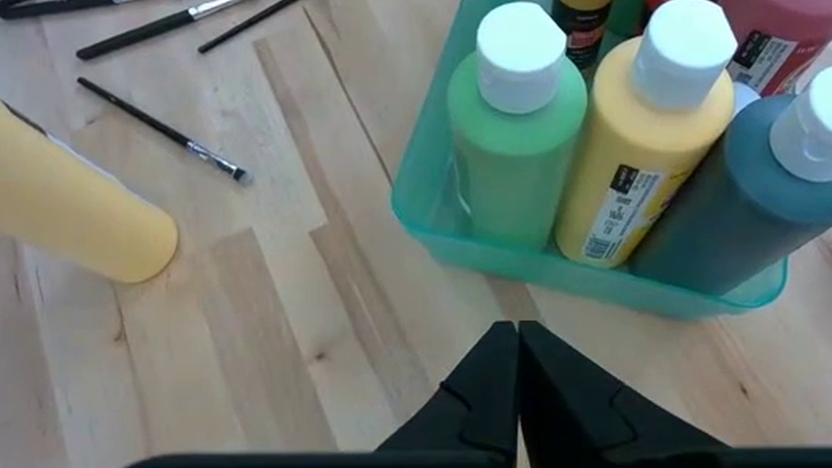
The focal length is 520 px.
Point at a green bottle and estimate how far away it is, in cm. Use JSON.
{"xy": [516, 88], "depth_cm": 15.6}
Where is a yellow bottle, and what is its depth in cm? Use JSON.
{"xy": [661, 107], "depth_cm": 16.8}
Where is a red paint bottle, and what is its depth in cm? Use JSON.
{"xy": [788, 11], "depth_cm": 19.3}
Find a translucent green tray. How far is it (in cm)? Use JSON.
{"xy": [424, 194], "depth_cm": 29.4}
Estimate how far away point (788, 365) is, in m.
0.280
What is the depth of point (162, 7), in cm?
37.3
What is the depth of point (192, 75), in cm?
35.2
